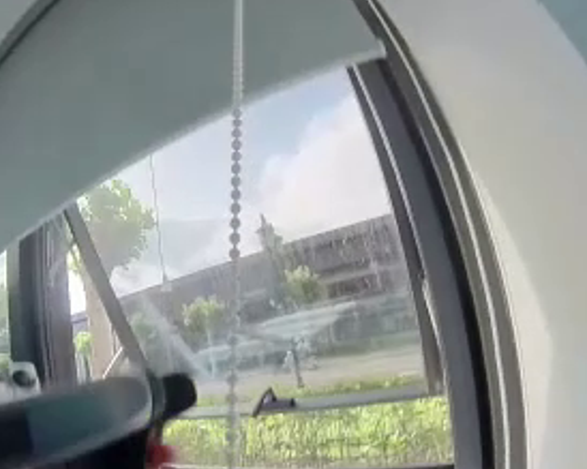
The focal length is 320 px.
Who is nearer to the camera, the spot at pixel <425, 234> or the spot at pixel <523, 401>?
The spot at pixel <523, 401>

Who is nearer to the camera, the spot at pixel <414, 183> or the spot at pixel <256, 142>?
The spot at pixel <414, 183>

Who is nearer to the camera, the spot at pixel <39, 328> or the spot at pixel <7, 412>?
The spot at pixel <7, 412>

